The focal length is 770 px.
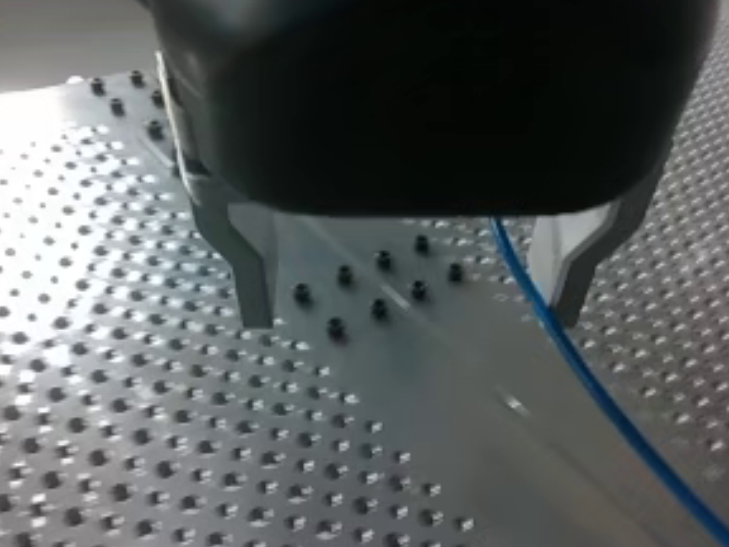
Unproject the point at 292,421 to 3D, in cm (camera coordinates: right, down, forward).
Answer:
(-3.3, 6.8, 35.1)

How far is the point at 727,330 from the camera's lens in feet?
1.489

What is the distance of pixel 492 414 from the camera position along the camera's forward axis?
1.232 ft

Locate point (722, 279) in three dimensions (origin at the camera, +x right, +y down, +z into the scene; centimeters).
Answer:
(22.6, 0.4, 49.2)

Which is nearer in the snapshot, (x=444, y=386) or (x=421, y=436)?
(x=421, y=436)

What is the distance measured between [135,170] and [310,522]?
25.9 cm

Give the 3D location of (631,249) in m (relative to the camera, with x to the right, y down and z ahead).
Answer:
(0.172, -0.015, 0.502)

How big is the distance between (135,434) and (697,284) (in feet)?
1.140

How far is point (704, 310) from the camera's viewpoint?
46.6 cm

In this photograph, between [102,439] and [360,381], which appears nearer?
[102,439]

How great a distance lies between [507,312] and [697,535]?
0.147m

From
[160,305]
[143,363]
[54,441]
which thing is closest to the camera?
[54,441]

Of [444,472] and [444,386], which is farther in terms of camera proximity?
[444,386]

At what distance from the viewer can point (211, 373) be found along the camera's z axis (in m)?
0.365

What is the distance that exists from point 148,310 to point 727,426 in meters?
0.302

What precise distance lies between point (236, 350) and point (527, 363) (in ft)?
0.498

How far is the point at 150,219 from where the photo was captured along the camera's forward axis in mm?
442

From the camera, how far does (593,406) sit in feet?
1.283

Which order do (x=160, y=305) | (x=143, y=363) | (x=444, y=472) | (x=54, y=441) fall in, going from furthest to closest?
1. (x=160, y=305)
2. (x=143, y=363)
3. (x=444, y=472)
4. (x=54, y=441)

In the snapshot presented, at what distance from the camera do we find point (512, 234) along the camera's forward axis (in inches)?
19.39

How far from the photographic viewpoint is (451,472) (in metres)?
0.346

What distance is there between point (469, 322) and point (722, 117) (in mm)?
387

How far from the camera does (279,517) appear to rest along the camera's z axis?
31.4 cm
